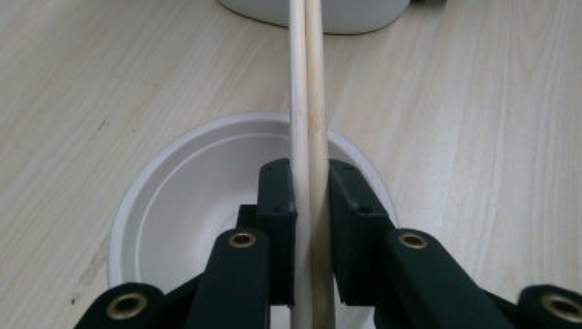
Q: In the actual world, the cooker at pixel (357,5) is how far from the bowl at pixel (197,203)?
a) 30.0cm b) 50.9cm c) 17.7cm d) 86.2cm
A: c
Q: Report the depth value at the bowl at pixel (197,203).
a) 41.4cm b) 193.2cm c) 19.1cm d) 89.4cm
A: c
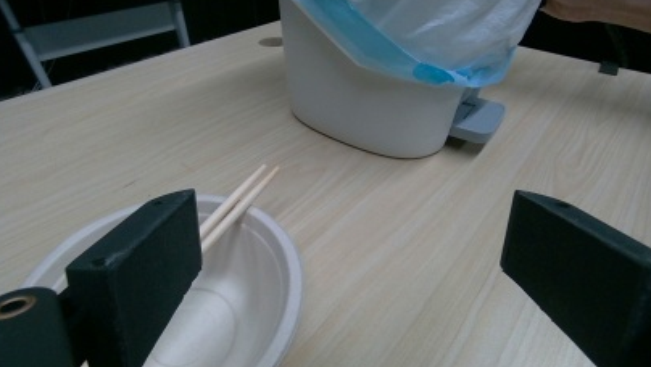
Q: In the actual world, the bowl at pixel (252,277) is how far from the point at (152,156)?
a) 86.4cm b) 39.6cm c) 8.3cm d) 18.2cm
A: d
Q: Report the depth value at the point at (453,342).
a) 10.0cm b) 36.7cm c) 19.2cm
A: c
